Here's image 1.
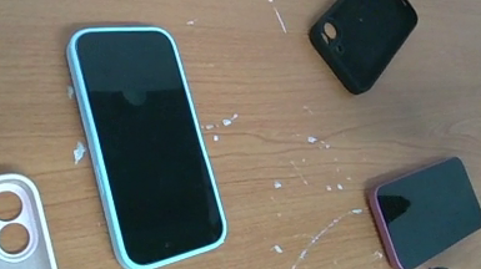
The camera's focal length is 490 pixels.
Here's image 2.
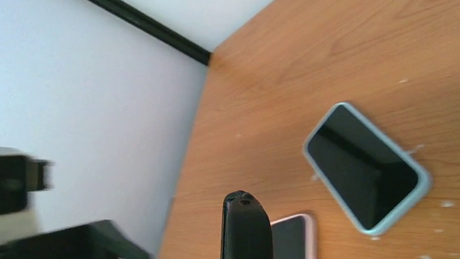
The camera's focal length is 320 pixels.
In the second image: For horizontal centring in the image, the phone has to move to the left.
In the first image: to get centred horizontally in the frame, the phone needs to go right.
